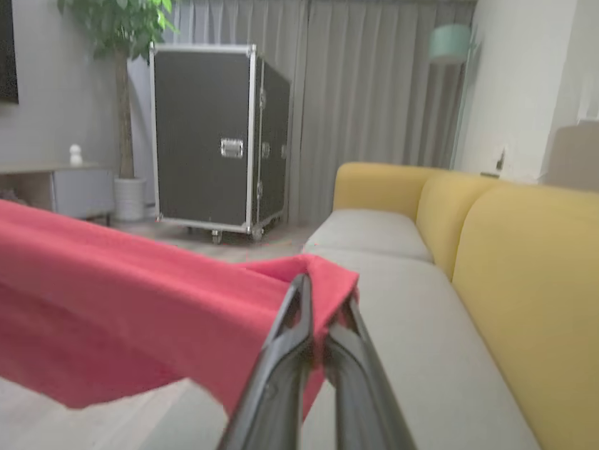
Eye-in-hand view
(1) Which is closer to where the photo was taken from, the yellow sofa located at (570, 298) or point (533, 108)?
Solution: the yellow sofa located at (570, 298)
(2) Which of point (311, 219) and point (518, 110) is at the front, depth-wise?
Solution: point (518, 110)
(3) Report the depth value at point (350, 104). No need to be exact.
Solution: 11 ft
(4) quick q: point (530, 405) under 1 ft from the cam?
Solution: no
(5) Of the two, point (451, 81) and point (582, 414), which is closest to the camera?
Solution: point (582, 414)
